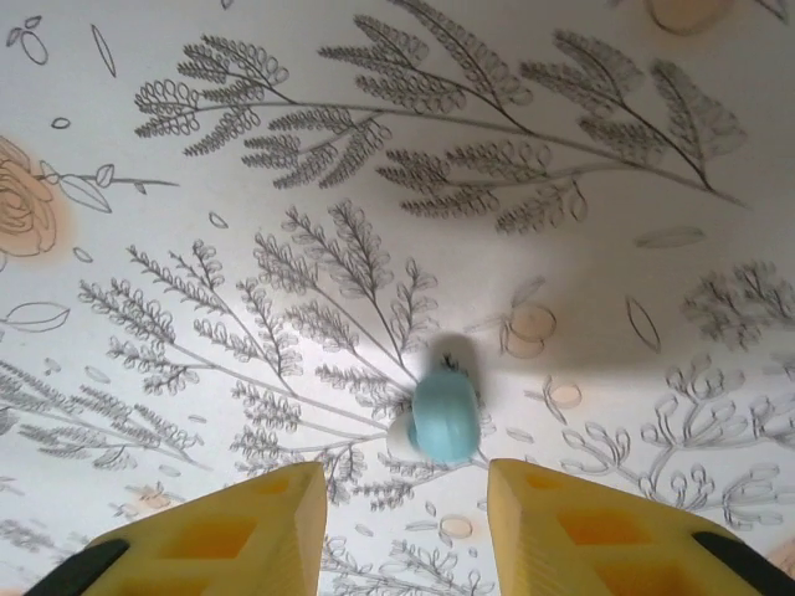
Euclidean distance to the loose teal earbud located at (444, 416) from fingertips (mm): 16
